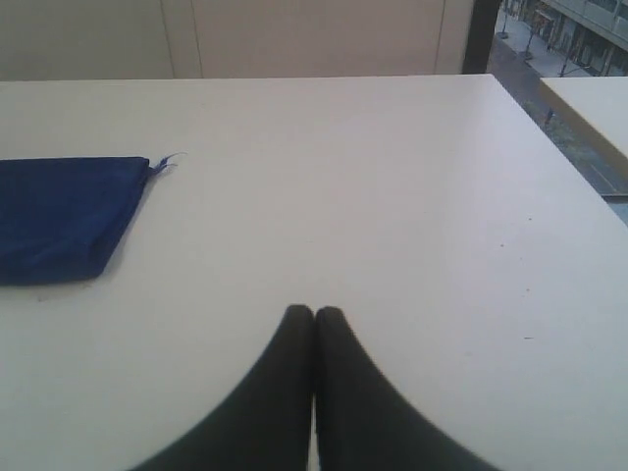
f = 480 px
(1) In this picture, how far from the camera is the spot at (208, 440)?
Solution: 2.5 inches
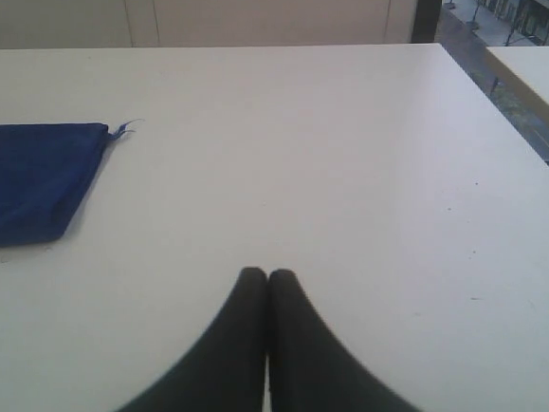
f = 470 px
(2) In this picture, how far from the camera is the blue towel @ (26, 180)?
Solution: 16.0 inches
